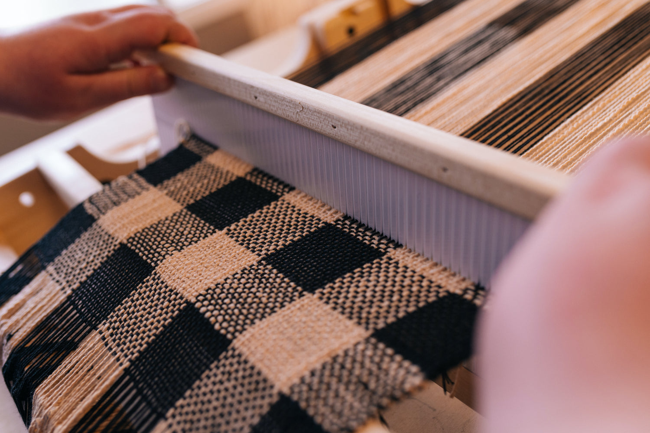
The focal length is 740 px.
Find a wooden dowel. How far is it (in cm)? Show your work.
Pixel: (375, 132)
Edge pixels: (148, 54), (551, 197)
Span in pixels = √((551 - 148)² + (197 - 54)²) = 428 px
Physical span ≈ 32.0 cm
Depth = focal length × physical span / span in pixels = 740 × 32.0 / 428 = 55.3 cm
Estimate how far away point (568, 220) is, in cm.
44.3
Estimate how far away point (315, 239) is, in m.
0.63
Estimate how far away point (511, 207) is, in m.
0.50
